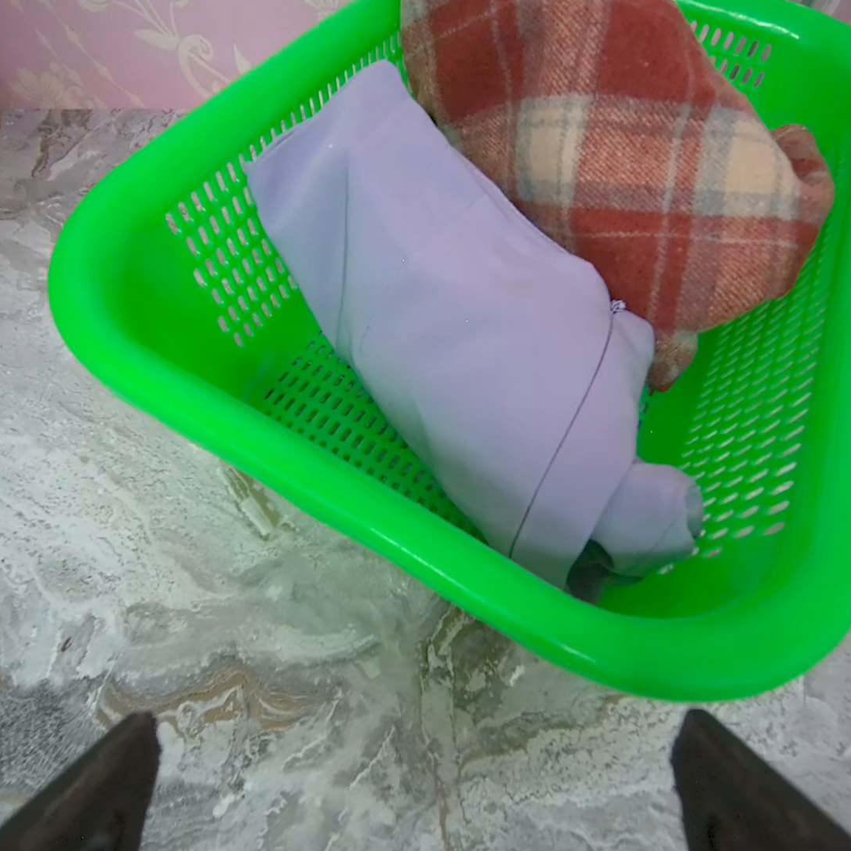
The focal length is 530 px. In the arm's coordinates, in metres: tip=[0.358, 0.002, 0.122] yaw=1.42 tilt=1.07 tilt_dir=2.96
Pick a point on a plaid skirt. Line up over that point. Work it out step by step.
Plaid skirt: pixel (615, 143)
Where the gripper would land: (394, 789)
Gap right in the picture ≈ 0.090 m
Gap up in the picture ≈ 0.224 m
Picture right, in the arm's axes = (cos(yaw), sin(yaw)) = (cos(1.42), sin(1.42)) = (0.150, 0.989)
Picture up, in the arm's axes = (-sin(yaw), cos(yaw)) = (-0.989, 0.150)
Move = gap right · picture right + gap up · picture up = 0.090 · (0.150, 0.989) + 0.224 · (-0.989, 0.150) = (-0.208, 0.123) m
Target = tip + move = (0.358, 0.002) + (-0.208, 0.123) = (0.150, 0.125) m
Length of the move = √((-0.208)² + 0.123²) = 0.242 m
Lined up before moving (within 0.02 m)? 0.242 ≥ 0.02, so no
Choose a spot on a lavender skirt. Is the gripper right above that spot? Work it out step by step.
Lavender skirt: pixel (454, 308)
Where the gripper would land: (394, 789)
Gap right in the picture ≈ 0.016 m
Gap up in the picture ≈ 0.134 m
Picture right, in the arm's axes = (cos(yaw), sin(yaw)) = (cos(1.42), sin(1.42)) = (0.150, 0.989)
Picture up, in the arm's axes = (-sin(yaw), cos(yaw)) = (-0.989, 0.150)
Move = gap right · picture right + gap up · picture up = 0.016 · (0.150, 0.989) + 0.134 · (-0.989, 0.150) = (-0.130, 0.036) m
Target = tip + move = (0.358, 0.002) + (-0.130, 0.036) = (0.228, 0.038) m
Length of the move = √((-0.130)² + 0.036²) = 0.135 m
Lined up (within 0.02 m)? 0.135 ≥ 0.02, so no
